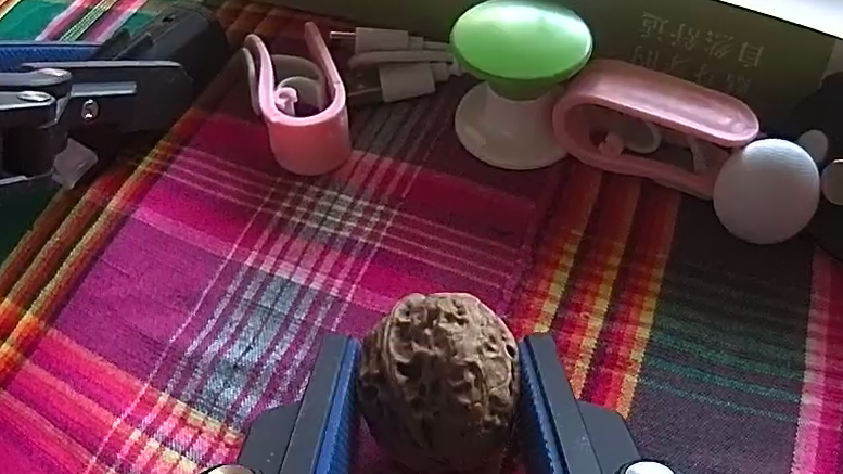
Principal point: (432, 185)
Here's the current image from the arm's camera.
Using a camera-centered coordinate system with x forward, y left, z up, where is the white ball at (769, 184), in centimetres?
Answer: (13.5, -7.5, 0.0)
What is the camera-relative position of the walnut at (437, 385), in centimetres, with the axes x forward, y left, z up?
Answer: (10.3, -0.1, -3.2)
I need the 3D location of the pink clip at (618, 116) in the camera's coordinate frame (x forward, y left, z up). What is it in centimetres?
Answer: (15.7, -4.6, 1.7)
